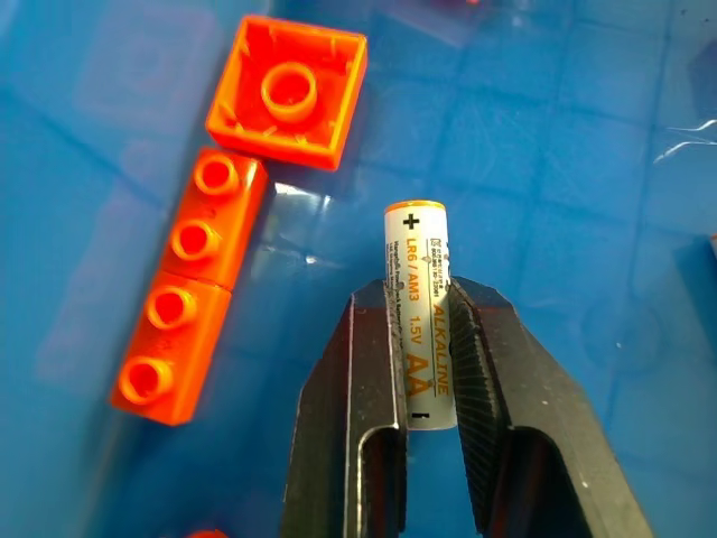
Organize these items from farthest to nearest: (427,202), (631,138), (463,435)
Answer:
1. (631,138)
2. (427,202)
3. (463,435)

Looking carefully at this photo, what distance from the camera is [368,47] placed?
5.28 inches

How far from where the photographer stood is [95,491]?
10.8 centimetres

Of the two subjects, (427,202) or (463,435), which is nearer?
(463,435)

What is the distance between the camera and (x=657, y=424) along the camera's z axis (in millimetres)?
112

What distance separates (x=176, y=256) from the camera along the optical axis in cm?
11.0

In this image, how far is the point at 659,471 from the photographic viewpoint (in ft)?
0.361

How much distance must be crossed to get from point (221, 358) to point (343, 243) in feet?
0.145

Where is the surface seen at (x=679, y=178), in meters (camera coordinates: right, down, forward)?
(0.094, -0.026, 0.127)

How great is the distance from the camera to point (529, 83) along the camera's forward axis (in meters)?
0.134

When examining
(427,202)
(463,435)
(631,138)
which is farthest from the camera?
(631,138)

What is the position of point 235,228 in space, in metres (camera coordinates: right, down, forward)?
(-0.029, -0.010, 0.111)

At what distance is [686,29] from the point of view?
138 millimetres

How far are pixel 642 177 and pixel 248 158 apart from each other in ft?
0.366

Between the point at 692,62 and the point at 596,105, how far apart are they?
0.115ft

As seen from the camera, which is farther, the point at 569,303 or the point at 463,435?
the point at 569,303

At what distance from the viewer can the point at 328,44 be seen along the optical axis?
115 mm

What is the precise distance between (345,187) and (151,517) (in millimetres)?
98

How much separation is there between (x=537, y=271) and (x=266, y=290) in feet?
0.243

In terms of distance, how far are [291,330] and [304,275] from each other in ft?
0.049

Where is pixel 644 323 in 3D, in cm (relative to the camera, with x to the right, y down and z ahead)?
(7.8, 1.5, 11.8)

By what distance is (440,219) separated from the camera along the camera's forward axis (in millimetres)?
102

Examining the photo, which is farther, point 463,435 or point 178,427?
point 178,427
